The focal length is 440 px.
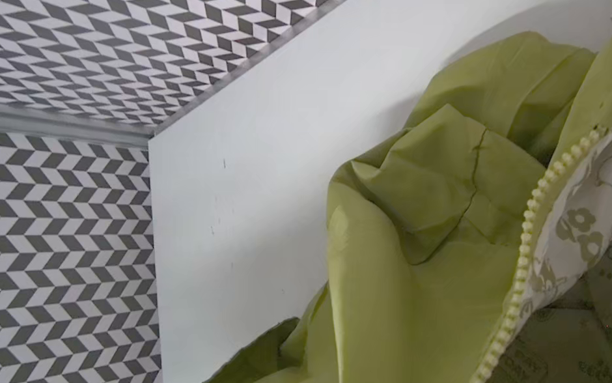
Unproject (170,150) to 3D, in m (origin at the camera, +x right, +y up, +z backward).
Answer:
(-0.215, 0.063, -0.813)

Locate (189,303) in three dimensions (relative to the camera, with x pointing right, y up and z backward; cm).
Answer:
(-16.3, -15.7, -70.4)

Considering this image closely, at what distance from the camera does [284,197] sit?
54.7cm

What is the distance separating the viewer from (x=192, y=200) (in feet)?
2.40

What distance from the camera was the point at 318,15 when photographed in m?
0.54

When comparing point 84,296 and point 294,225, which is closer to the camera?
point 294,225

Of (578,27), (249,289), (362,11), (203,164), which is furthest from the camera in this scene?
(203,164)

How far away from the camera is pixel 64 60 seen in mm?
645

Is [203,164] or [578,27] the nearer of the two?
[578,27]

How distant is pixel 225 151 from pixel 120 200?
1.047ft

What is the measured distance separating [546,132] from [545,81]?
0.115 feet

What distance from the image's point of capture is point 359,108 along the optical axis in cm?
46.1

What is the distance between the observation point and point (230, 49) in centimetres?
62.0

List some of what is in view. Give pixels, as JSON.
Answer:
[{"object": "short open stretch", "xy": [519, 272]}]

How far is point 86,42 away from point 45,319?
436mm

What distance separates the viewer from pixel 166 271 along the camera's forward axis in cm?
77.2

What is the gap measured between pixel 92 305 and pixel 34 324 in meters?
0.08

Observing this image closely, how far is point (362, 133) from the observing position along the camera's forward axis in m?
0.45
